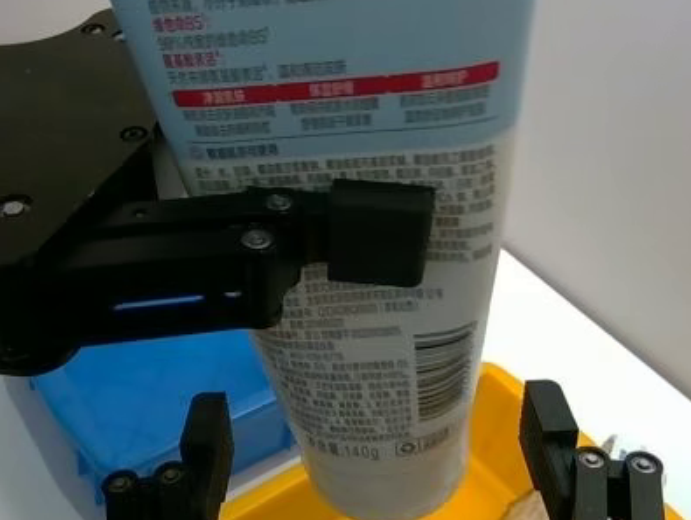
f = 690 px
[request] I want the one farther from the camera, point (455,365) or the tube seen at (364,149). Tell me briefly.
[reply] I think point (455,365).
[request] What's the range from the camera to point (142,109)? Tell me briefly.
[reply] Depth: 12.2 cm.
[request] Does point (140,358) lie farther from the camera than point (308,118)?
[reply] Yes
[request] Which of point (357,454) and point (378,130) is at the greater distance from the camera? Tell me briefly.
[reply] Probably point (357,454).
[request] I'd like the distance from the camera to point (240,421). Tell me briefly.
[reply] The camera is 36.7 cm from point (240,421).
